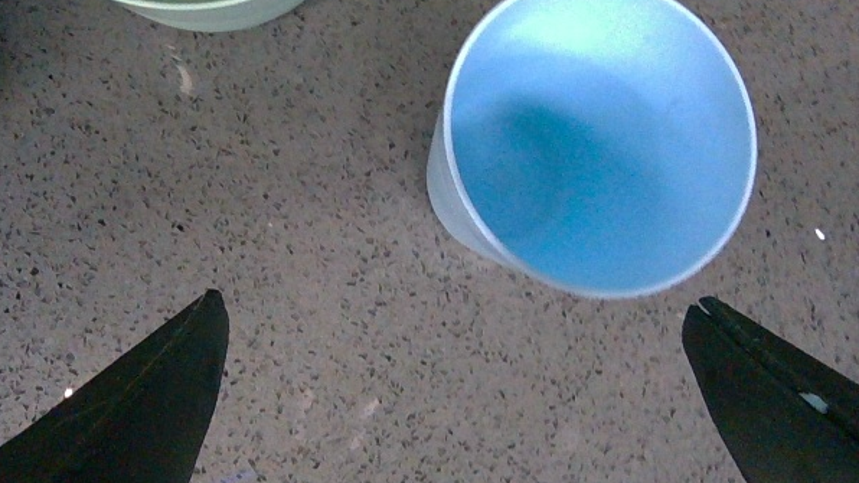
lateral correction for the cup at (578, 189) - right
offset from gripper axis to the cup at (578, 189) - right 0.053 metres, down 0.029 metres
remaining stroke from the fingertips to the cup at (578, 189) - 0.097 metres
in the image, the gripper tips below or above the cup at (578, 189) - below
